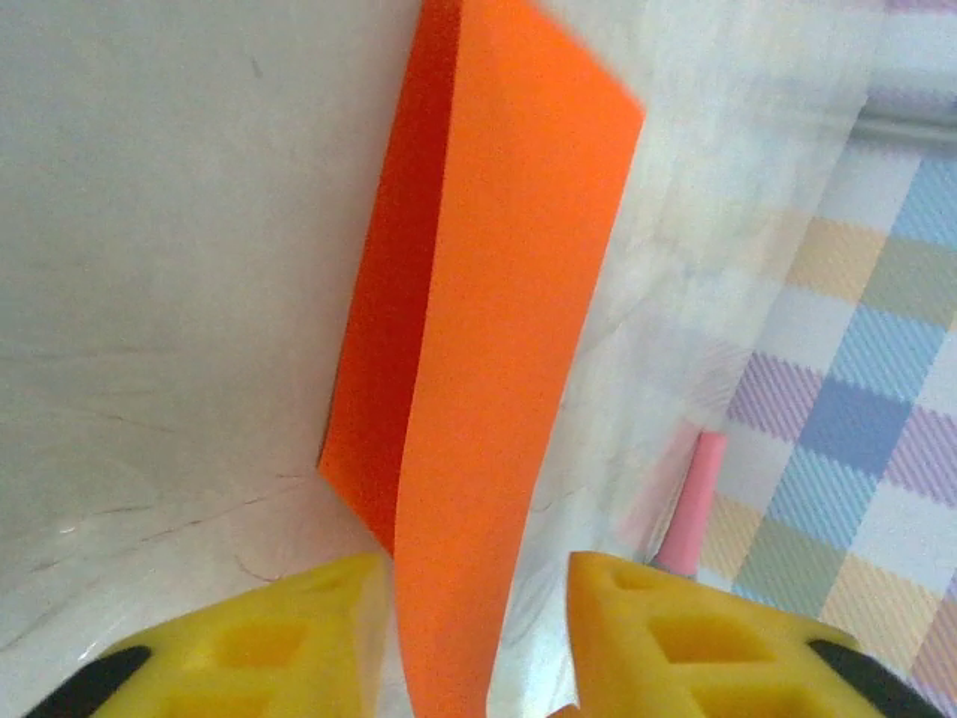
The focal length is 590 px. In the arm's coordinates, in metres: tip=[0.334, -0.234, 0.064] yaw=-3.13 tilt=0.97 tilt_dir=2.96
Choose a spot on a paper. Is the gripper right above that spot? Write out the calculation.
Paper: at (506, 171)
Where the gripper would land: (285, 468)
Error right in the image ≈ 0.066 m
Error up in the image ≈ 0.041 m
Image right, in the arm's axes = (cos(yaw), sin(yaw)) = (cos(-3.13), sin(-3.13)) = (-1.000, -0.012)
Image up, in the arm's axes = (-sin(yaw), cos(yaw)) = (0.012, -1.000)
Move = error right × image right + error up × image up = 0.066 × (-1.000, -0.012) + 0.041 × (0.012, -1.000) = (-0.066, -0.042) m
Target = tip + move = (0.334, -0.234) + (-0.066, -0.042) = (0.268, -0.276) m
Length of the move = √((-0.066)² + (-0.042)²) = 0.078 m
Lined up (within 0.02 m)? 0.078 ≥ 0.02, so no
